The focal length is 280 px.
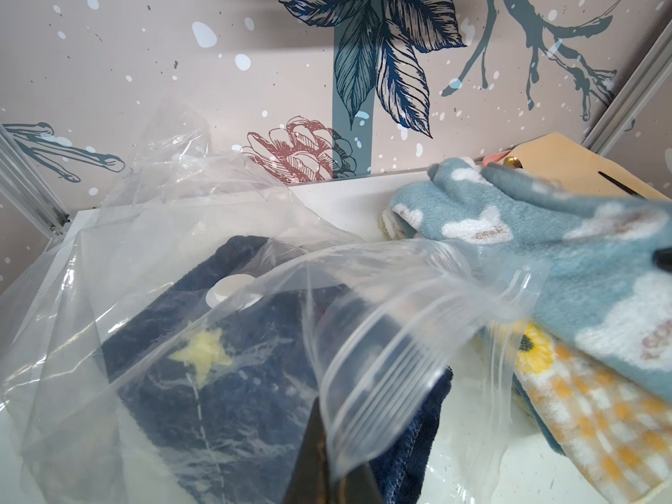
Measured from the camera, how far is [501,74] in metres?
0.57

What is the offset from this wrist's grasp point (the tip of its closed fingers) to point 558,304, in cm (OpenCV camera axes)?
(20.4, -0.5, 16.7)

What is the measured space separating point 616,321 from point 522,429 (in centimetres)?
15.5

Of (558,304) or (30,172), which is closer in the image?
(558,304)

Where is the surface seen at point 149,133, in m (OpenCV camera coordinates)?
(-0.326, -0.194, 0.479)

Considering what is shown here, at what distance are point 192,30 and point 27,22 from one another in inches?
7.95

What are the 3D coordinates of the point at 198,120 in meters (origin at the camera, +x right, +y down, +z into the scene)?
(-0.242, -0.218, 0.487)

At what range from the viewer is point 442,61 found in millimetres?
527

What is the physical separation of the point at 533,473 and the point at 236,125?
615 millimetres

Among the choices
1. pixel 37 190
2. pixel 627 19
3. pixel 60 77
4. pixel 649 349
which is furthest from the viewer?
pixel 627 19

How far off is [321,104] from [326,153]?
9.3 cm

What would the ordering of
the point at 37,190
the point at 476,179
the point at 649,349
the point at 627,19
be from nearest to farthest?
the point at 649,349, the point at 476,179, the point at 37,190, the point at 627,19

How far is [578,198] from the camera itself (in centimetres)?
31.9

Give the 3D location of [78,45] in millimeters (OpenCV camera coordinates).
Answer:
(-362, -272, 378)

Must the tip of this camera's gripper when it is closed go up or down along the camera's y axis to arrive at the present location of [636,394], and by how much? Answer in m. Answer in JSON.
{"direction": "down", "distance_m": 0.061}

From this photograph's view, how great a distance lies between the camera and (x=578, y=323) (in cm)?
25.1

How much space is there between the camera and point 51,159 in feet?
1.53

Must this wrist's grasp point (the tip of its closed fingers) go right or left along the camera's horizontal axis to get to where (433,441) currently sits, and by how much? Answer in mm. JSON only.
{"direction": "right", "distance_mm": 102}

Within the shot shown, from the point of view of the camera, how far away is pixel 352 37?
0.46 metres

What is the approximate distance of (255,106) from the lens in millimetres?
495

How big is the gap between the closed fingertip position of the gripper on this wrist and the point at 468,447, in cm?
29.8

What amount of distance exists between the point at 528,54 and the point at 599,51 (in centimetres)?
16.7

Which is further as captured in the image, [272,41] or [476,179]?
[272,41]

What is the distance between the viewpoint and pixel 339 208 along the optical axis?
53.4 centimetres

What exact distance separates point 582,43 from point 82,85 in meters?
0.90

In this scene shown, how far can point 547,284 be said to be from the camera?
276mm
